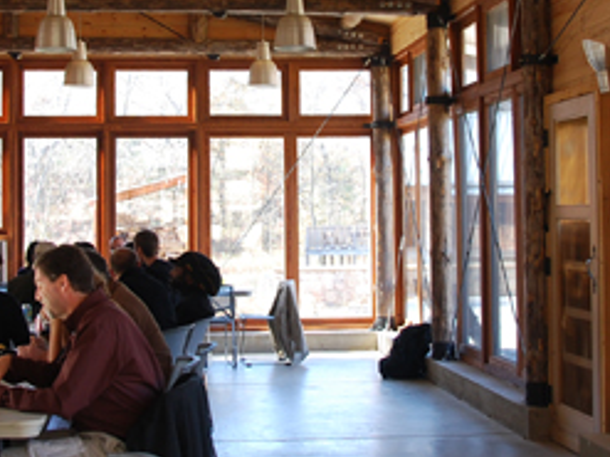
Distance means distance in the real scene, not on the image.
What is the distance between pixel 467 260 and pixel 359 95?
424 centimetres

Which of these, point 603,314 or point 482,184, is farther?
point 482,184

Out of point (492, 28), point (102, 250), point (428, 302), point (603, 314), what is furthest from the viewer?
point (102, 250)

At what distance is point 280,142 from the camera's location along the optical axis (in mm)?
13703

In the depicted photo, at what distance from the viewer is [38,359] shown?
510 centimetres

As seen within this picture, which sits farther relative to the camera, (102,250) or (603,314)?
(102,250)

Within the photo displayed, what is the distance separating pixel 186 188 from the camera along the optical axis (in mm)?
13580

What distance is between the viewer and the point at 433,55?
10.7 m

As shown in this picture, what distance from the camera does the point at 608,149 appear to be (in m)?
6.98

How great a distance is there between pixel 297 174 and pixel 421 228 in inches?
88.2

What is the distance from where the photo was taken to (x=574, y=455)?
292 inches

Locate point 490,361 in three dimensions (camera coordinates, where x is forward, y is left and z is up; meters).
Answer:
(9.54, -1.49, -1.07)

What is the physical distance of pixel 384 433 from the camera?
8123mm

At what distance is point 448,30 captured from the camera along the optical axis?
10.5m

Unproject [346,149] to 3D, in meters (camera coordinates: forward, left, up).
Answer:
(13.83, -0.50, 0.95)

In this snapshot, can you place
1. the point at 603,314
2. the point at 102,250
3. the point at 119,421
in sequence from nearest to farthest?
1. the point at 119,421
2. the point at 603,314
3. the point at 102,250

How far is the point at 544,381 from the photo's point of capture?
26.3ft

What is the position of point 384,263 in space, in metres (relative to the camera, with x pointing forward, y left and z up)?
(13.17, -0.88, -0.38)

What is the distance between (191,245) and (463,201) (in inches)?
171

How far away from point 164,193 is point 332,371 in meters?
3.40

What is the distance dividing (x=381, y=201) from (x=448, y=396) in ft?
12.7

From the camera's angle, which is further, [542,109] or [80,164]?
[80,164]

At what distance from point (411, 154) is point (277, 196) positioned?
75.2 inches
